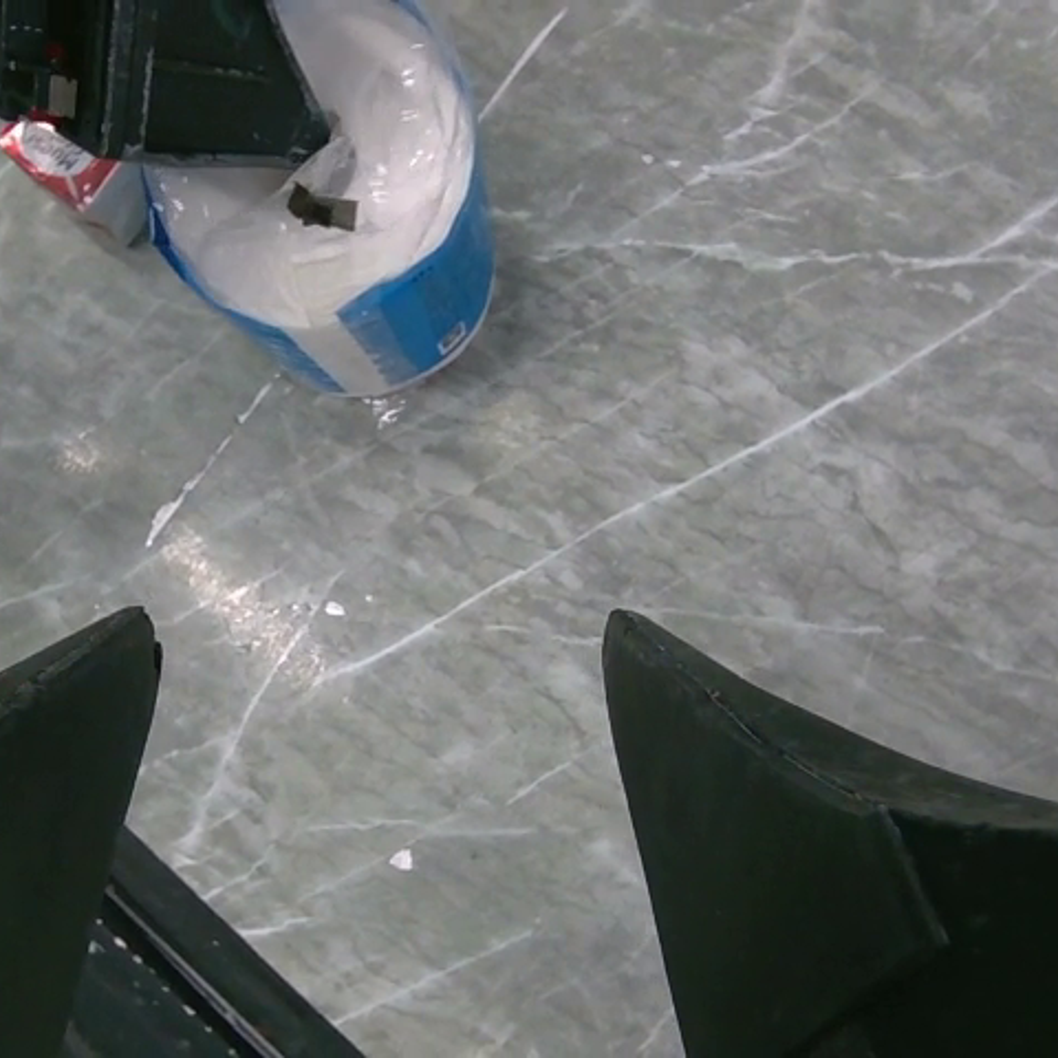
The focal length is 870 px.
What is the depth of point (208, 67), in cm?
23.2
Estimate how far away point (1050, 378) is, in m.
0.32
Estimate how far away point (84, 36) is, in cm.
21.1
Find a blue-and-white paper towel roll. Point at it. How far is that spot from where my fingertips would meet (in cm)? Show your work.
Where the fingertips would meet: at (375, 632), depth ≈ 14.9 cm
Blue-and-white paper towel roll: at (362, 309), depth ≈ 26.6 cm
Ahead = object depth - fingertip depth = 26.6 - 14.9 = 11.7 cm
Right of the fingertips ≈ -0.8 cm
Down from the fingertips ≈ -8.4 cm
Total distance = √(ahead² + right² + down²) = √(11.7² + (-0.8)² + (-8.4)²) = 14.4 cm
